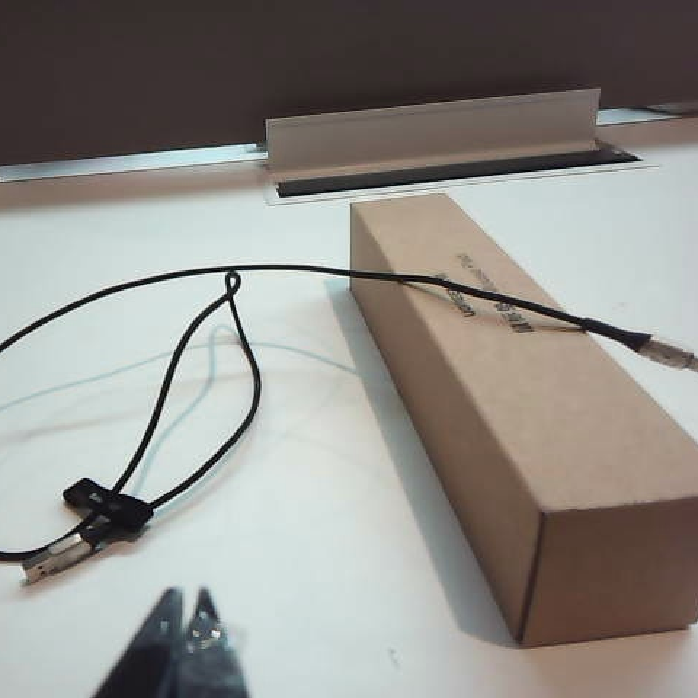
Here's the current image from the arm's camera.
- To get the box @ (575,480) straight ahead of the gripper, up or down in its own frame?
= down
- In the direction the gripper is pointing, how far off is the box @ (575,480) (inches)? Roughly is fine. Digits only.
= 4
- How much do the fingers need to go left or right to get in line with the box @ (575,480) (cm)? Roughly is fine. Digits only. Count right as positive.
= 11
